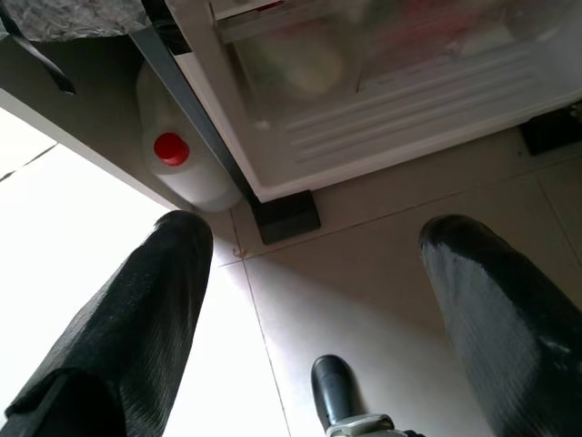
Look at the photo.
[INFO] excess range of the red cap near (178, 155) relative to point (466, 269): 40.4 cm
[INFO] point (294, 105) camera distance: 60.2 cm
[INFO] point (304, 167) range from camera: 61.8 cm
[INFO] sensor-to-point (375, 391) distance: 62.8 cm
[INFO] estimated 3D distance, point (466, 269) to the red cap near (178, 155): 45.3 cm
